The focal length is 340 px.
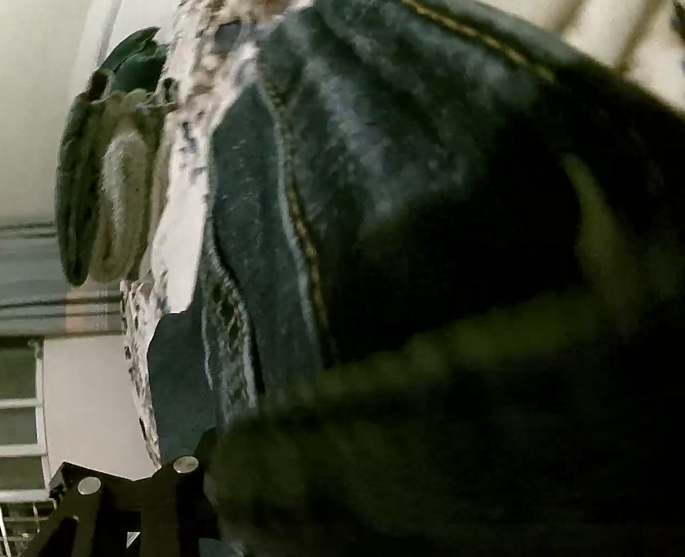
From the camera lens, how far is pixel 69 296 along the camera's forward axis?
155.1 cm

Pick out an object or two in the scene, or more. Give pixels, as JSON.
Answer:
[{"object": "jeans", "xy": [376, 189]}]

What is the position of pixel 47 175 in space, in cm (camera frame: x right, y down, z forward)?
(-191.5, -75.4, 154.0)

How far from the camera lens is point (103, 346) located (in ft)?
4.983

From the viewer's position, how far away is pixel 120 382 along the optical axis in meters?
1.448

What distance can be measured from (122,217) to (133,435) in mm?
1394

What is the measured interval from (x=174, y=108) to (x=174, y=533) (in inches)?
19.95

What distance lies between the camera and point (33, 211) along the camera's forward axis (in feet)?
5.412

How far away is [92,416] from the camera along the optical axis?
4.122 feet

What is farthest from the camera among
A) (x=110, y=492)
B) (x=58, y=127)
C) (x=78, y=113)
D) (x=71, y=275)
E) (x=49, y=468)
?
(x=58, y=127)

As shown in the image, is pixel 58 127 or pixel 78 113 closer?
pixel 78 113

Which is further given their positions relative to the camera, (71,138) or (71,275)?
(71,275)

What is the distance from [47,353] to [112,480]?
2.003 meters

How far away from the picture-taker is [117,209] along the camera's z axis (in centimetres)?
43.3

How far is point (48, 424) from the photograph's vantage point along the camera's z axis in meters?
1.096

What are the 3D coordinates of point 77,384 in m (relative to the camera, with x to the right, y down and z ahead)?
(-1.374, 0.524, 1.314)

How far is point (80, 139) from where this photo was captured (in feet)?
1.224

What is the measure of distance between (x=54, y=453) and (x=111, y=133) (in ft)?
5.207
